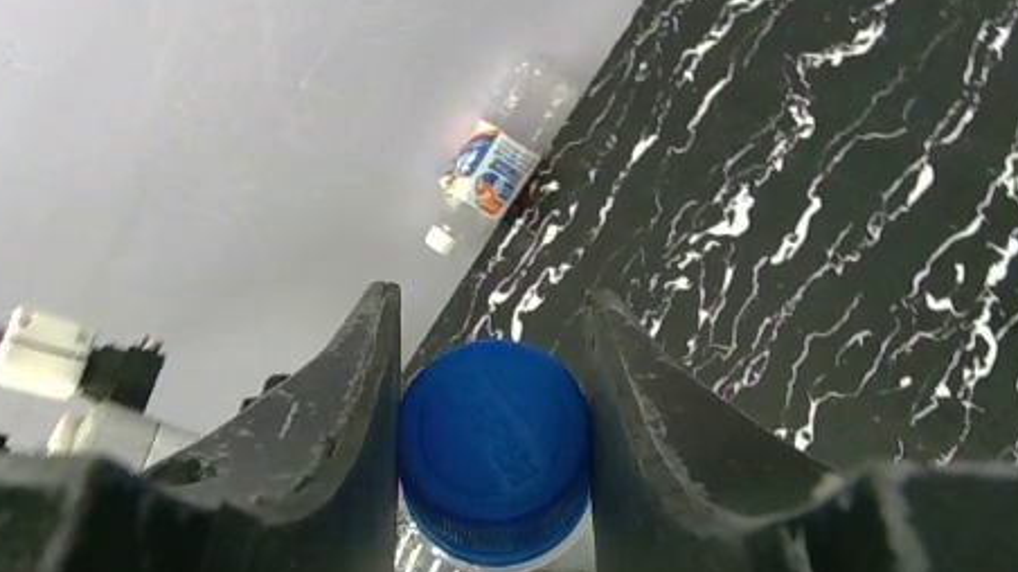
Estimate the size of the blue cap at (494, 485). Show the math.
Physical span ≈ 3.1 cm
Endpoints: (494, 341), (494, 566)
Span in the image = 566 - 341 = 225 px
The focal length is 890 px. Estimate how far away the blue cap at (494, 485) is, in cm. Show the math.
Distance = focal length * physical span / span in the image = 890 * 3.1 / 225 = 12.3 cm
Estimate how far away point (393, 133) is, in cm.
79.5
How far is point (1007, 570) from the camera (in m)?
0.033
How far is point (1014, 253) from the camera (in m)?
0.474
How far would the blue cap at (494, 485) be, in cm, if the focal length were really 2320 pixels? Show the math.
Distance = focal length * physical span / span in the image = 2320 * 3.1 / 225 = 32.0 cm
